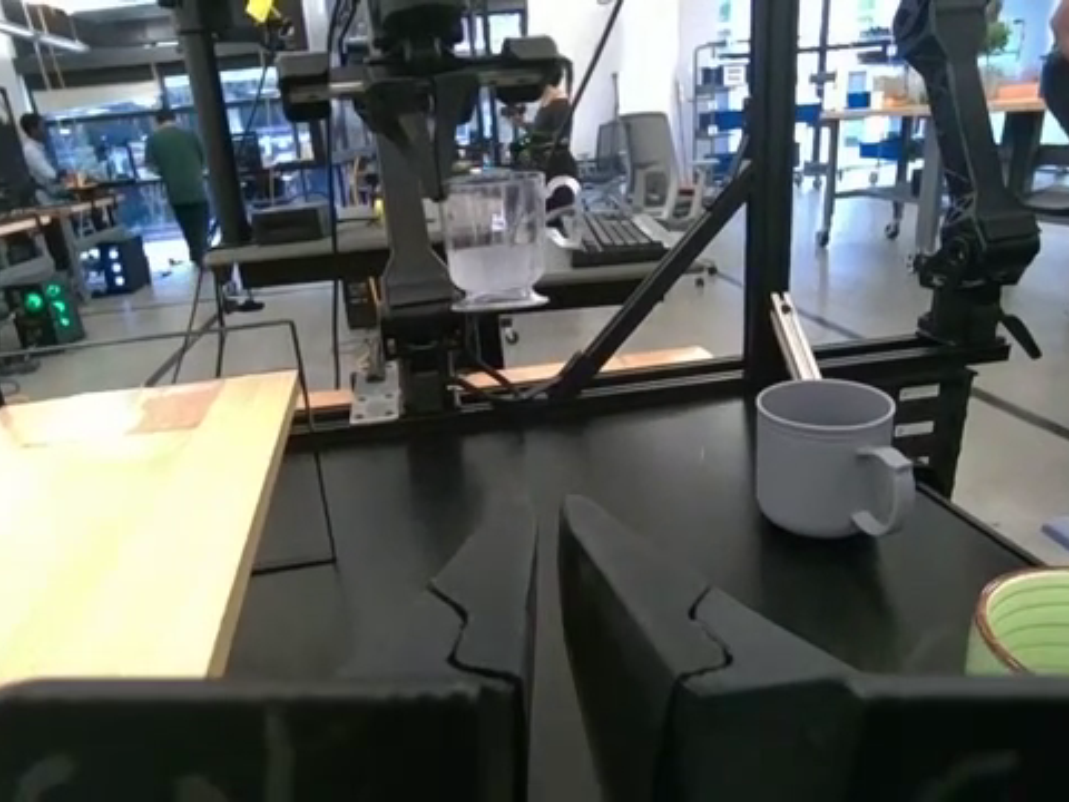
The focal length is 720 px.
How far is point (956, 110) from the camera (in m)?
0.720
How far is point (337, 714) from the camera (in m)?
0.035
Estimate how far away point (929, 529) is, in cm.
49.5
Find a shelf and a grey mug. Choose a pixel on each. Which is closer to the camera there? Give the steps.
Shelf: at (10, 560), depth ≈ 28.9 cm
Grey mug: at (829, 455), depth ≈ 45.9 cm
Depths: 28.9 < 45.9
Closer: shelf
